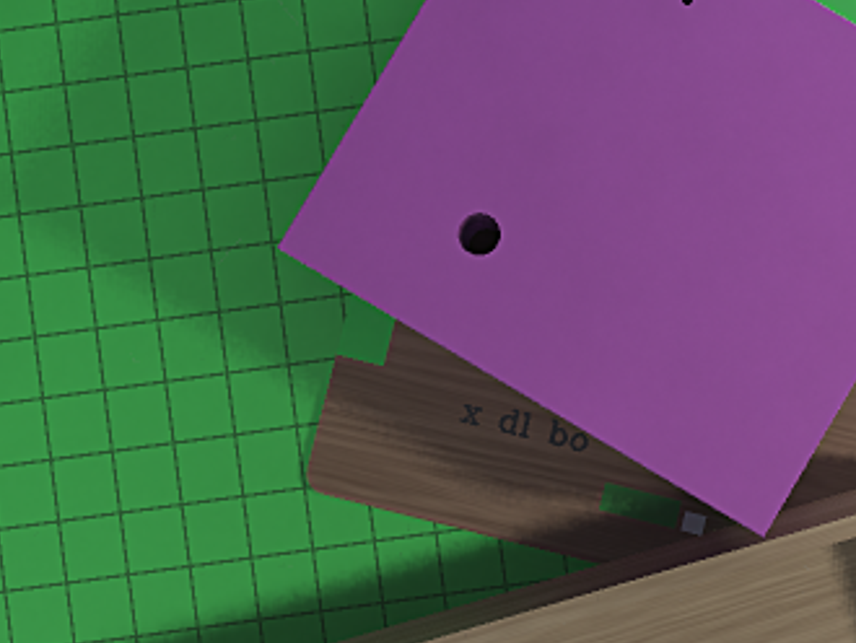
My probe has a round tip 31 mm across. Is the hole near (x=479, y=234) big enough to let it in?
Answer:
No.
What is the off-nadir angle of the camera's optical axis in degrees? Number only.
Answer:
5
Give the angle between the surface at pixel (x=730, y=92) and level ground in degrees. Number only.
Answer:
0
